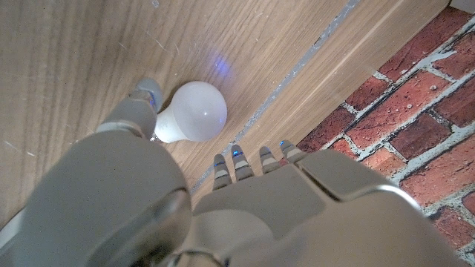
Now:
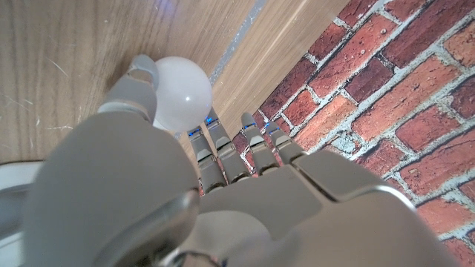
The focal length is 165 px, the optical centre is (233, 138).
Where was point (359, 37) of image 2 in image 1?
[404, 91]
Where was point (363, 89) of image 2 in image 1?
[412, 145]
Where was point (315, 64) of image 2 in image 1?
[353, 114]
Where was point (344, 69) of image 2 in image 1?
[387, 122]
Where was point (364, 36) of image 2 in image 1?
[409, 91]
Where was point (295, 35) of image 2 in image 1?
[333, 87]
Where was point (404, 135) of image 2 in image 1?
[474, 206]
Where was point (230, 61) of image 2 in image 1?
[269, 108]
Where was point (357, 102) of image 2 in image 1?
[406, 159]
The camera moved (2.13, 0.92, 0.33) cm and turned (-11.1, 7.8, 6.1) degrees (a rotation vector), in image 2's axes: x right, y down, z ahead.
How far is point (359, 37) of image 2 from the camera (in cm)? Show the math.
Same point in image 1: (404, 91)
Lens distortion: small, but non-square pixels can throw off triangulation
Estimated depth ≈ 37.6 cm
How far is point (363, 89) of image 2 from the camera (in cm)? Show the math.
Same point in image 1: (412, 145)
Lens distortion: small
Corrected for the turn = (412, 145) rotated by (11.1, -7.8, -6.1) degrees = (370, 98)
Parallax in y = 98 - 89 = 9 px, too small to triangulate
Estimated depth ≈ 38.5 cm
